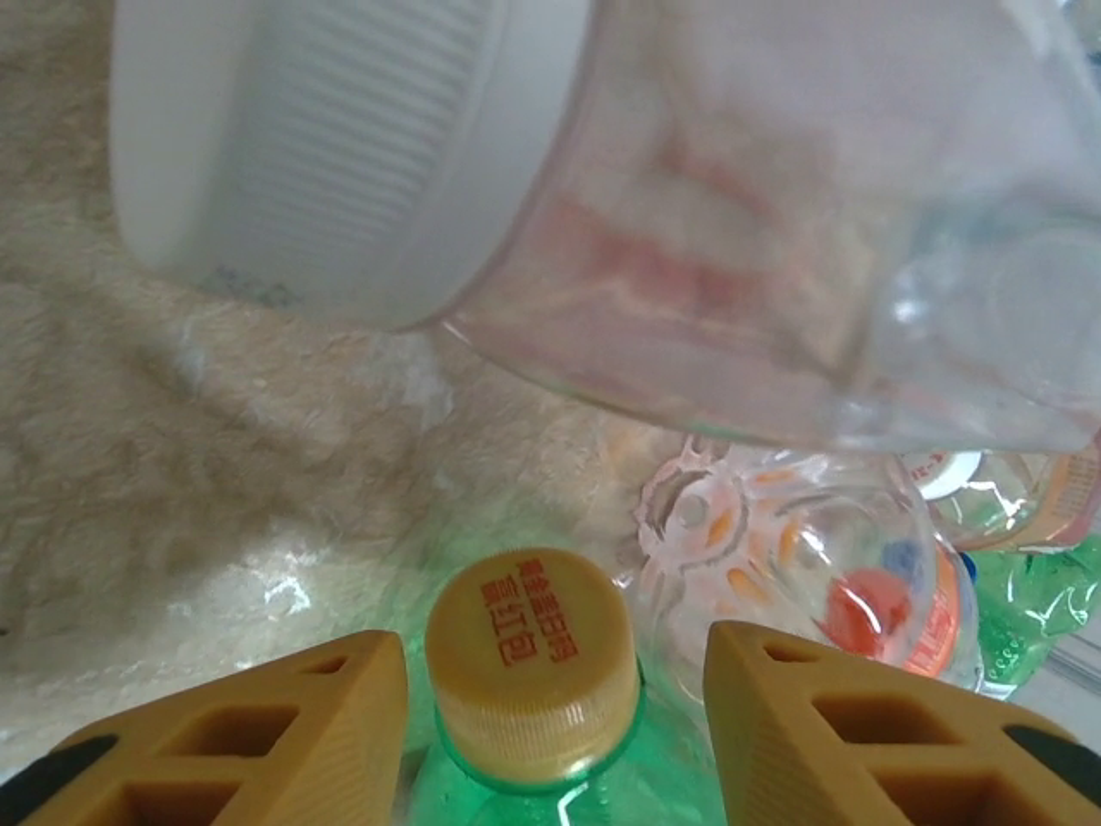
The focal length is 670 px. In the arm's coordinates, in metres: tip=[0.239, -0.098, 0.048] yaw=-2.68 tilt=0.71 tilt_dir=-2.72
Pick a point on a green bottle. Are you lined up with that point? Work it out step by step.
Green bottle: at (528, 661)
Where the gripper would land if lowered vertically: (421, 535)
Error right in the picture ≈ -0.007 m (measured in the arm's xy plane; from this camera angle, the point appears right of the landing spot)
Error up in the picture ≈ 0.007 m (measured in the arm's xy plane; from this camera angle, the point appears below the landing spot)
Picture right, in the arm's axes = (cos(yaw), sin(yaw)) = (cos(-2.68), sin(-2.68)) = (-0.895, -0.445)
Picture up, in the arm's axes = (-sin(yaw), cos(yaw)) = (0.445, -0.895)
Move = error right × picture right + error up × picture up = -0.007 × (-0.895, -0.445) + 0.007 × (0.445, -0.895) = (0.009, -0.003) m
Target = tip + move = (0.239, -0.098) + (0.009, -0.003) = (0.248, -0.101) m
Length of the move = √(0.009² + (-0.003)²) = 0.009 m
Lined up (within 0.02 m)? 0.009 < 0.02, so yes
